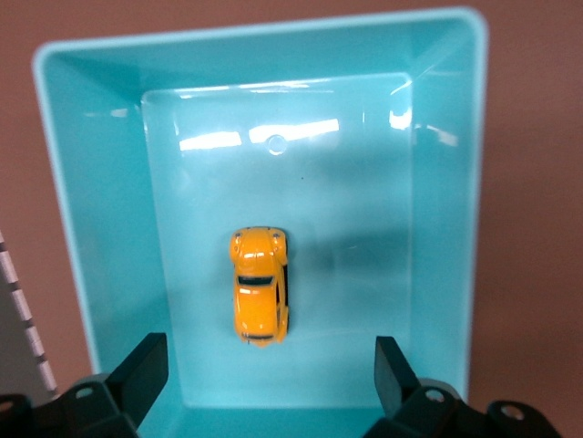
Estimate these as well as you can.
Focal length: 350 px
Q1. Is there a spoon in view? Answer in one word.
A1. No

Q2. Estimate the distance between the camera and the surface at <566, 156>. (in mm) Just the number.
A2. 280

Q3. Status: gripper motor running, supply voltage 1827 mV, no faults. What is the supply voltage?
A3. The supply voltage is 1827 mV.

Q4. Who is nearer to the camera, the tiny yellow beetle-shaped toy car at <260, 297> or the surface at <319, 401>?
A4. tiny yellow beetle-shaped toy car at <260, 297>

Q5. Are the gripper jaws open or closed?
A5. The gripper jaws are open.

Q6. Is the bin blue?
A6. Yes, the bin is light blue.

